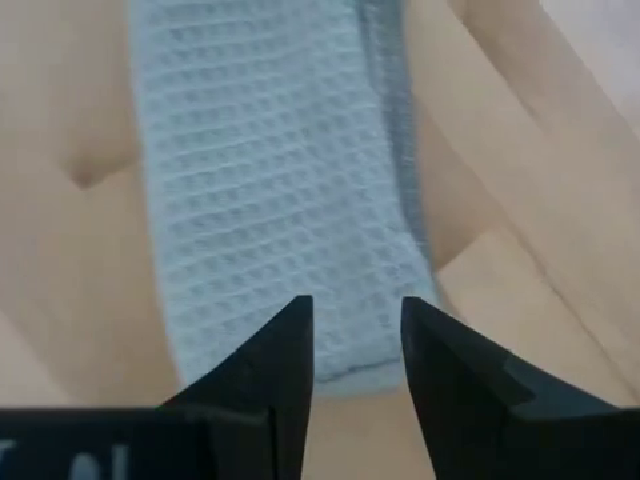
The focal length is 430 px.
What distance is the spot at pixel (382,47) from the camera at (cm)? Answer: 19.6 cm.
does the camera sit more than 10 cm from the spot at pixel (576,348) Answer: Yes.
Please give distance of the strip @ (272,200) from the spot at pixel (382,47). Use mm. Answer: 91 mm.
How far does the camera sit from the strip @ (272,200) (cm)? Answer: 16.6 cm.
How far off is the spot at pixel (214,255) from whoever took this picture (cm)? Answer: 15.8 cm.
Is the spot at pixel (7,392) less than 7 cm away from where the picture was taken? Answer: No.
